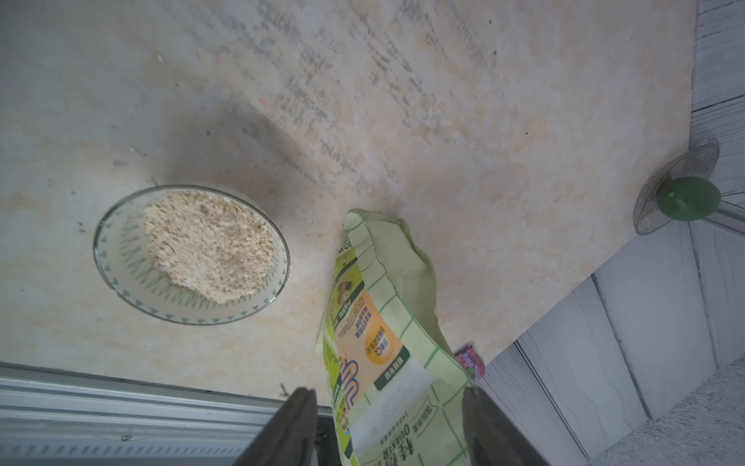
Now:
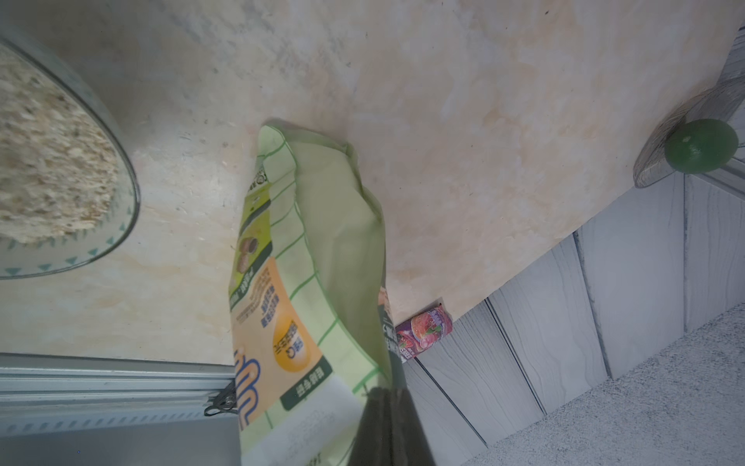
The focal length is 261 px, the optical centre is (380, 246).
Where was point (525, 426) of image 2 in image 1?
out of view
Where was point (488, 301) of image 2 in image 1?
[518, 344]
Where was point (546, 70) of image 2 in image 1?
[534, 164]
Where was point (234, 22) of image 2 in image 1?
[335, 171]
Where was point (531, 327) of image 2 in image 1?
[562, 368]
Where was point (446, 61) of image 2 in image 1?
[460, 170]
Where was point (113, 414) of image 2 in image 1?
[206, 443]
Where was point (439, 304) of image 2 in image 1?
[470, 347]
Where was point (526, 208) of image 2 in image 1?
[539, 259]
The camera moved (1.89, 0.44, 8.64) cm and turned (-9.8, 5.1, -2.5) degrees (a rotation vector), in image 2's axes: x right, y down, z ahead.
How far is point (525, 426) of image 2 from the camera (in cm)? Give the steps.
In image 1: out of view, so can't triangulate
Estimated depth ≈ 51.2 cm
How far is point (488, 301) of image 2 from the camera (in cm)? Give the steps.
In image 1: (518, 344)
Lens distortion: small
With the camera's turn undone = (518, 344) rotated by (9.8, -5.1, 2.5) degrees = (481, 298)
Parallax in x = 481 - 488 = -7 px, too small to triangulate
Estimated depth ≈ 56.6 cm
